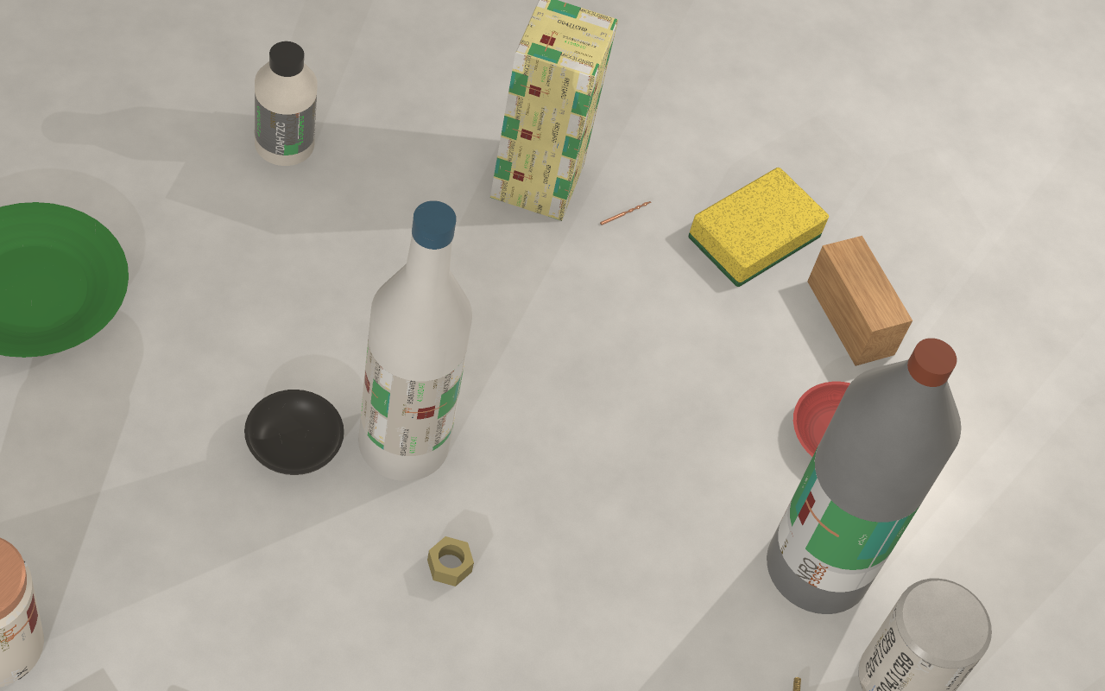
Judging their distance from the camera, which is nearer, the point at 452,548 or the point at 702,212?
the point at 452,548

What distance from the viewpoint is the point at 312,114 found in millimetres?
1624

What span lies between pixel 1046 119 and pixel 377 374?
81.0 cm

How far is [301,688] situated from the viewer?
1.38 metres

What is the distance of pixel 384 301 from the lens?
1336 millimetres

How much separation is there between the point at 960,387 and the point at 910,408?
0.38 m

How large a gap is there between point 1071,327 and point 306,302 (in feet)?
2.30

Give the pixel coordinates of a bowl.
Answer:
(293, 432)

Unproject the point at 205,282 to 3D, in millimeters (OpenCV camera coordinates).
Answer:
(-301, -54, 1573)

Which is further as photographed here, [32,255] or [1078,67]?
[1078,67]

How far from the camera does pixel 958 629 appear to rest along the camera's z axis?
1.36 metres

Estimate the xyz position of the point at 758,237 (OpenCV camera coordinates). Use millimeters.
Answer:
(187, -98, 1645)

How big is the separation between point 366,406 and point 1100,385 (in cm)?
67.7

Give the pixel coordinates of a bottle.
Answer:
(415, 355)

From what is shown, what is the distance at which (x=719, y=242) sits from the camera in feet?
5.37

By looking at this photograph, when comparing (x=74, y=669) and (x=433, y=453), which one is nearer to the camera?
(x=74, y=669)

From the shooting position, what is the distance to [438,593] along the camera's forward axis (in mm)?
1436

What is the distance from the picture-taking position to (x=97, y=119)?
1.66 m

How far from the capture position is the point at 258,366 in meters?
1.53
